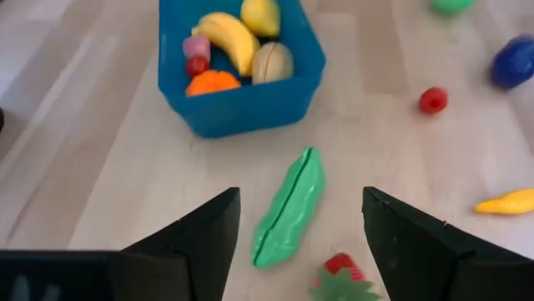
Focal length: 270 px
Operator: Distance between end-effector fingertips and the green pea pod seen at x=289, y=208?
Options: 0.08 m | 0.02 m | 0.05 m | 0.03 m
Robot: 0.08 m
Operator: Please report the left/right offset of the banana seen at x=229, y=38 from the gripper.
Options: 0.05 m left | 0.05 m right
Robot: 0.05 m left
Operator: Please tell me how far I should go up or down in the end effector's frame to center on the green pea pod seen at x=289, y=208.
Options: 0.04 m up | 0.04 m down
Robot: 0.04 m down
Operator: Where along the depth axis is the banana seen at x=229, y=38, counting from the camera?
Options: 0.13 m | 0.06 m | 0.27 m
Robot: 0.27 m
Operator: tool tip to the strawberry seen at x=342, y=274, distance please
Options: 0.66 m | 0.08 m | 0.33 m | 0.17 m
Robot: 0.08 m
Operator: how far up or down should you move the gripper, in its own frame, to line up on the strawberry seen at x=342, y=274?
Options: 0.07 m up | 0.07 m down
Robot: 0.07 m down
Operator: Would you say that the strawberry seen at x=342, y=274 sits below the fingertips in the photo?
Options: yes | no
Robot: yes
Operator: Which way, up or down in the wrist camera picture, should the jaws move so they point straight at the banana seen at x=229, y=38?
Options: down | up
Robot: up
